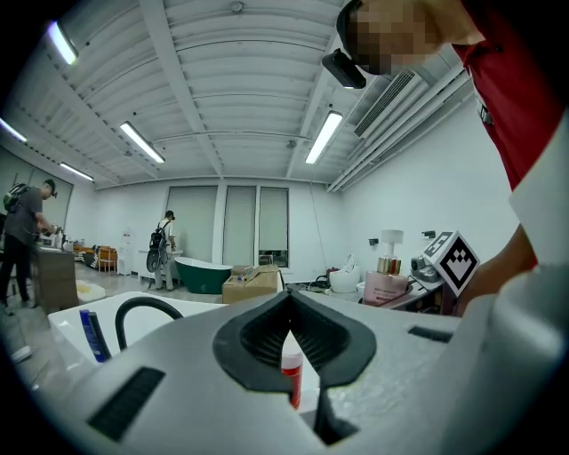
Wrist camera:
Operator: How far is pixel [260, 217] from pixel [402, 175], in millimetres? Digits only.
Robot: 3253
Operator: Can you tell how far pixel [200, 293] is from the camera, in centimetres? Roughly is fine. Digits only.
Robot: 224
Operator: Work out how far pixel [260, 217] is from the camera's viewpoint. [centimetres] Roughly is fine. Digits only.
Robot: 346
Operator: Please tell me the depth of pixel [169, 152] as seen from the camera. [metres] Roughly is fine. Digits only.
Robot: 2.25
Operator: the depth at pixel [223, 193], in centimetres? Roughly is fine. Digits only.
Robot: 336
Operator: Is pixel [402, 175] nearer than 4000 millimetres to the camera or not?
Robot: yes
